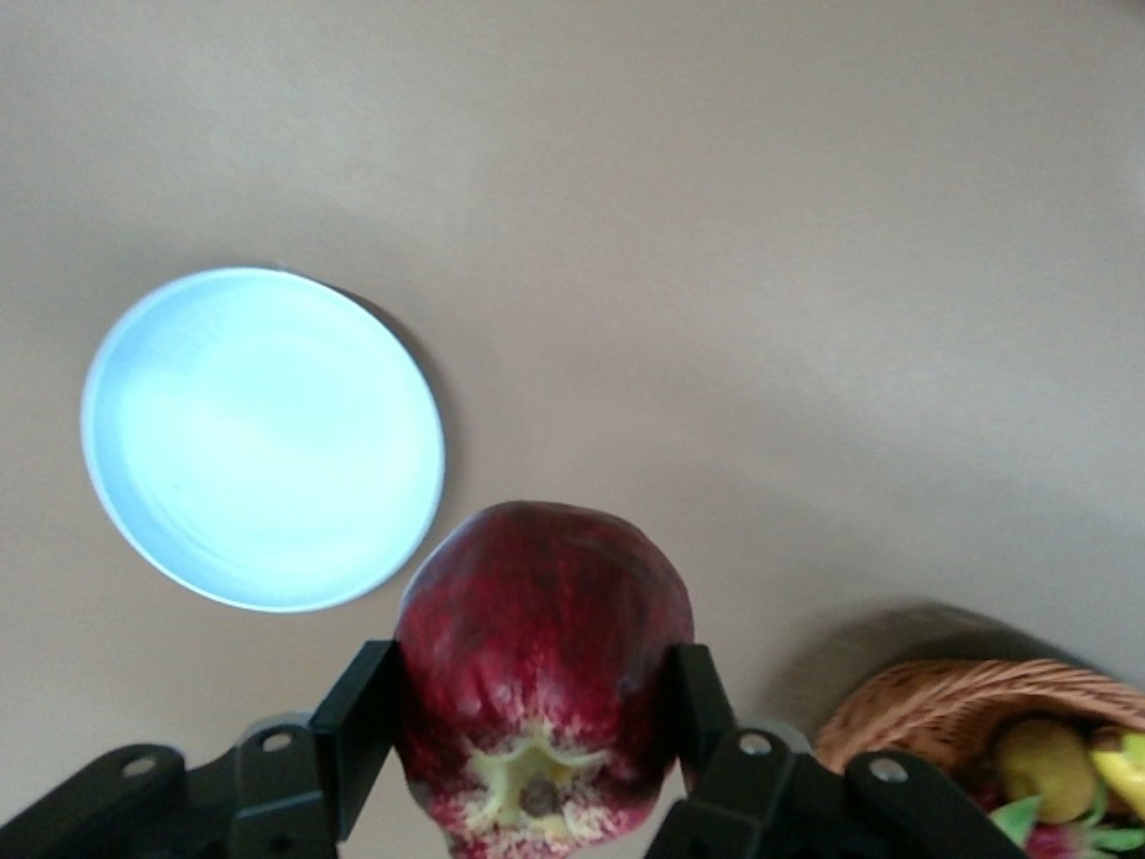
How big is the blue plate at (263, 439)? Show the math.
Real size: about 20.1 cm
Edge pixels: (95, 356), (430, 523)
Size in the image = sqrt((430 - 95)^2 + (523 - 356)^2) = 374 px
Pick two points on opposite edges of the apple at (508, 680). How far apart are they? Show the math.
Real size: about 5.0 cm
Edge pixels: (403, 680), (664, 680)
Size in the image = 664 - 403 = 261 px
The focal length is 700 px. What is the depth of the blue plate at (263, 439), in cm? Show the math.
Distance from the camera = focal length * real size / size in the image = 700 * 20.1 / 374 = 37.6 cm
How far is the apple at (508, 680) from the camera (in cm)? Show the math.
Distance from the camera = focal length * real size / size in the image = 700 * 5.0 / 261 = 13.4 cm
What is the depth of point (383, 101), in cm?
36.9
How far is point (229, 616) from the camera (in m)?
0.441
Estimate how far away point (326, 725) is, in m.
0.121
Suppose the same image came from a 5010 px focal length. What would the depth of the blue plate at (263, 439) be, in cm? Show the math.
Distance from the camera = focal length * real size / size in the image = 5010 * 20.1 / 374 = 269.3 cm
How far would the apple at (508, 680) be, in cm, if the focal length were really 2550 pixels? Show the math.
Distance from the camera = focal length * real size / size in the image = 2550 * 5.0 / 261 = 48.9 cm
